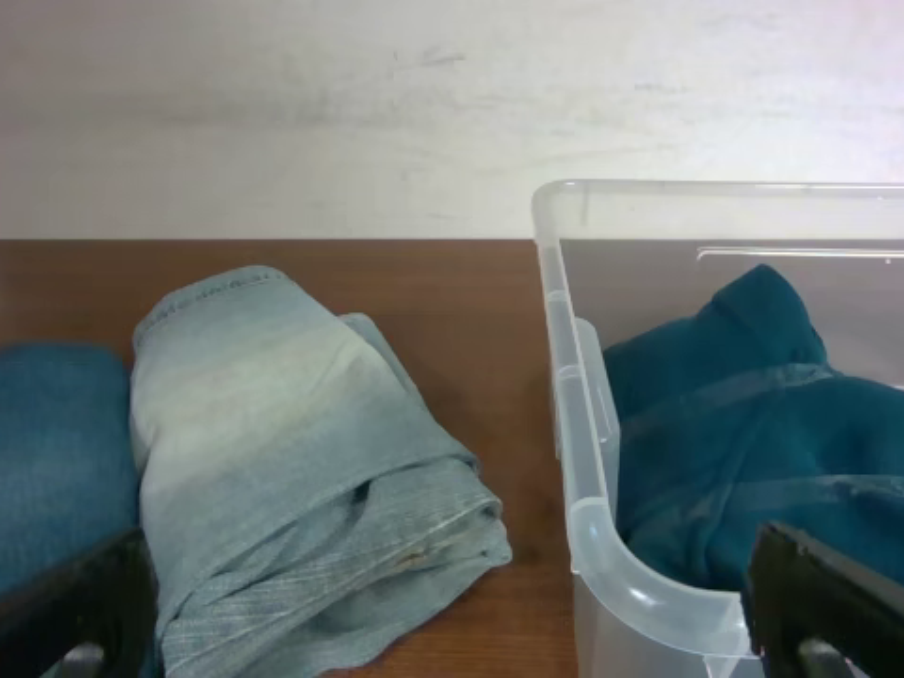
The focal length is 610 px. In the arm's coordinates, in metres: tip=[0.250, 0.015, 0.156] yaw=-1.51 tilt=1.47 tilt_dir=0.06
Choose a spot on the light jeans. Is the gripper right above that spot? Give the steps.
Light jeans: at (322, 509)
Spot straight below the gripper: below the picture
Gap right in the picture ≈ -0.057 m
Gap up in the picture ≈ 0.120 m
Picture right, in the arm's axes = (cos(yaw), sin(yaw)) = (cos(-1.51), sin(-1.51)) = (0.061, -0.998)
Picture up, in the arm's axes = (-sin(yaw), cos(yaw)) = (0.998, 0.061)
Move = gap right × picture right + gap up × picture up = -0.057 × (0.061, -0.998) + 0.120 × (0.998, 0.061) = (0.116, 0.064) m
Target = tip + move = (0.250, 0.015) + (0.116, 0.064) = (0.366, 0.079) m
Distance to move = √(0.116² + 0.064²) = 0.132 m
Lined up (within 0.02 m)? 0.132 ≥ 0.02, so no
